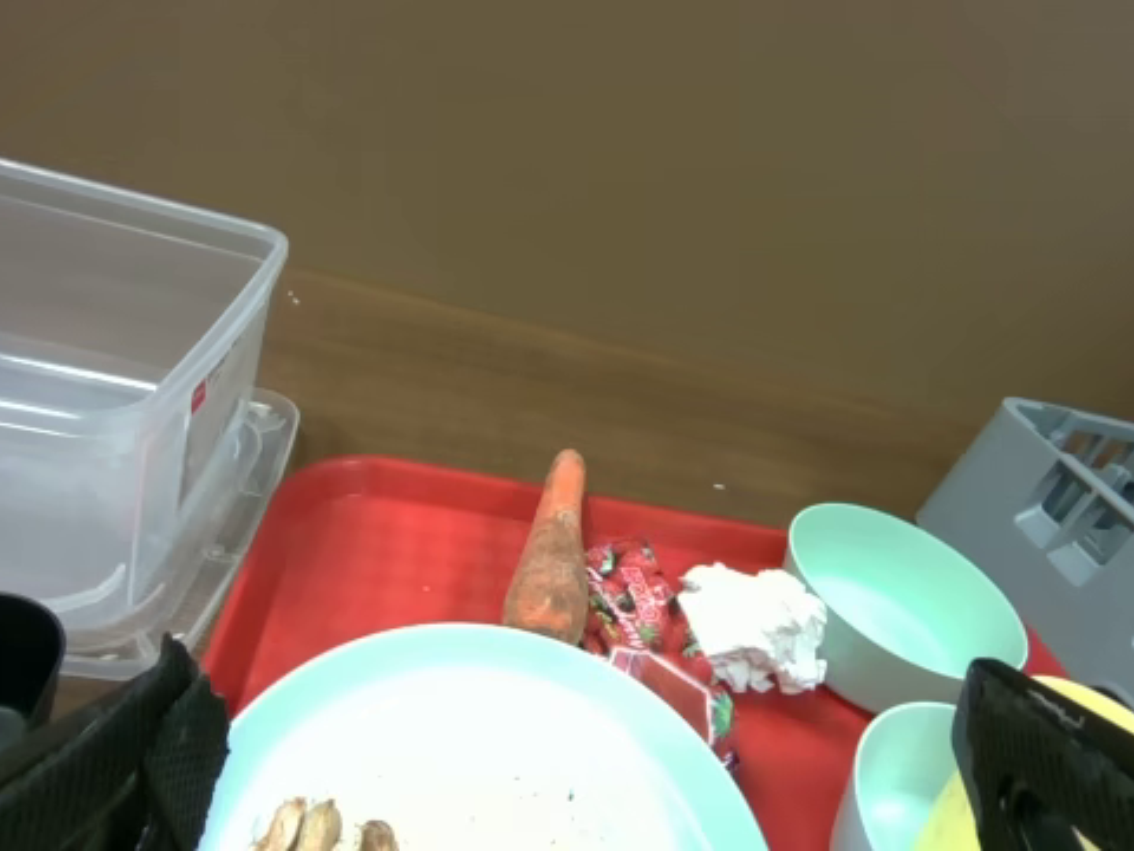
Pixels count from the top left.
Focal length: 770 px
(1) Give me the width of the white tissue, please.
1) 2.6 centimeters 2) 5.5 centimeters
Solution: 2
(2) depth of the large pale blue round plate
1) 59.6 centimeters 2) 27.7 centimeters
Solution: 2
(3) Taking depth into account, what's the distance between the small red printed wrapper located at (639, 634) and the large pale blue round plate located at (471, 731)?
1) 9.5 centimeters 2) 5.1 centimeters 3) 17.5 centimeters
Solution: 1
